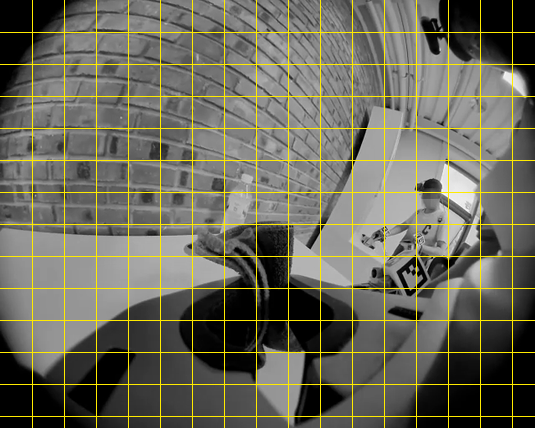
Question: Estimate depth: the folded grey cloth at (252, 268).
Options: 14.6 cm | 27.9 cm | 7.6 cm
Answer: 7.6 cm

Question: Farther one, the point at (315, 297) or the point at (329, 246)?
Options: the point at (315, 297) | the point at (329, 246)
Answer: the point at (329, 246)

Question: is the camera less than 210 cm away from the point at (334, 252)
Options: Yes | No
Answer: Yes

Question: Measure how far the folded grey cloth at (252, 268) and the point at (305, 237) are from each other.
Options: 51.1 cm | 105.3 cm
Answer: 105.3 cm

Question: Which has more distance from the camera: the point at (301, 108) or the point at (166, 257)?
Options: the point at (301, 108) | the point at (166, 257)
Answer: the point at (301, 108)

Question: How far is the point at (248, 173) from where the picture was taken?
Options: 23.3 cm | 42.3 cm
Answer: 42.3 cm

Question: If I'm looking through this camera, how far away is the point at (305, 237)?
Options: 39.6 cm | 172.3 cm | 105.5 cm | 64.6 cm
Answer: 105.5 cm

